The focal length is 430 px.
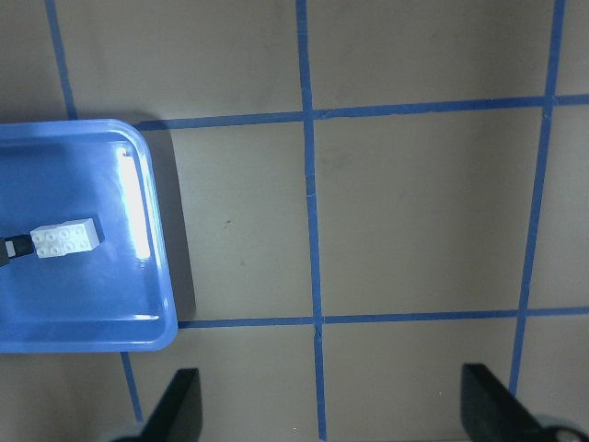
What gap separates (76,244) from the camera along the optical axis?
468 millimetres

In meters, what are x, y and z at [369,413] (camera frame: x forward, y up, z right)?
(0.554, -0.250, 0.095)

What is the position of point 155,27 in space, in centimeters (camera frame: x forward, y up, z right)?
(41.3, 18.8, -13.6)

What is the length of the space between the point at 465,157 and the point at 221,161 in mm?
254

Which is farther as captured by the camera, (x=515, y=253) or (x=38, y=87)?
(x=515, y=253)

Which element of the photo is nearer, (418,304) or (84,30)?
(84,30)

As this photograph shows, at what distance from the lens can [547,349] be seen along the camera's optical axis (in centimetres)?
51.2

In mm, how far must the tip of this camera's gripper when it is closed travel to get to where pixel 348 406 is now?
435

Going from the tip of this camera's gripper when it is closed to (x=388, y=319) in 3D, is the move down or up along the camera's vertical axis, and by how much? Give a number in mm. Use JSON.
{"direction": "down", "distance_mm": 60}

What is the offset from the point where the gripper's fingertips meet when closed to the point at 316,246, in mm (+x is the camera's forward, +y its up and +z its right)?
(321, 29, 10)

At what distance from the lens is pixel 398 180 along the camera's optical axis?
453 millimetres

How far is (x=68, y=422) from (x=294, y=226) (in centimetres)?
42.2

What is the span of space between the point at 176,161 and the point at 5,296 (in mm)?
282

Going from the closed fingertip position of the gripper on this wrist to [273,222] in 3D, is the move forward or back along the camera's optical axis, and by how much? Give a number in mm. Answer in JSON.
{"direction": "forward", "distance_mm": 314}

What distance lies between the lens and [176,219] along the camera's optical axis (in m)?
0.477

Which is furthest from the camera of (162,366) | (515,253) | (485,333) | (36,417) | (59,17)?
(36,417)

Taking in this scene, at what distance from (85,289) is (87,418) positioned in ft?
0.655

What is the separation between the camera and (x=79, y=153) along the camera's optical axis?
0.456 m

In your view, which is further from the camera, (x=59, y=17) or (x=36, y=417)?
(x=36, y=417)

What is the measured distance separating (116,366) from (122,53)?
1.239ft

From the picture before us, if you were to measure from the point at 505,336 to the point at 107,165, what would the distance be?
495mm

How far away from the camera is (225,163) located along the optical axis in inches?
17.87

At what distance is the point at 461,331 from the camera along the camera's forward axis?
1.668ft

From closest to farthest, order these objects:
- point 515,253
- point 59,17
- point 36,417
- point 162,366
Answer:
point 59,17
point 515,253
point 162,366
point 36,417

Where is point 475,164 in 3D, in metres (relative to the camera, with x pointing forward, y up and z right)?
(0.443, 0.059, 0.185)

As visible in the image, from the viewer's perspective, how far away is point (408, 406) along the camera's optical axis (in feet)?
1.797

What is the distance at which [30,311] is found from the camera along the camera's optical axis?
52.4cm
